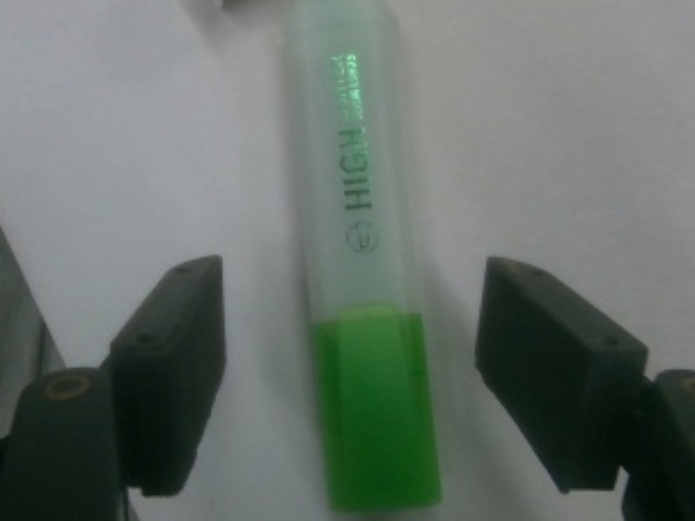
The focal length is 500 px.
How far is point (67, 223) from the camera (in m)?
0.129
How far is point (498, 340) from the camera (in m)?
0.086
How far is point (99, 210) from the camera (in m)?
0.129
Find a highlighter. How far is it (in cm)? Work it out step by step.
Location: (356, 212)
Edges: (306, 253), (408, 242)
Size in the image = sqrt((408 - 306)^2 + (253 - 242)^2) = 103 px
True size ≈ 2.3 cm
Distance = focal length * true size / size in the image = 500 * 2.3 / 103 = 11.2 cm
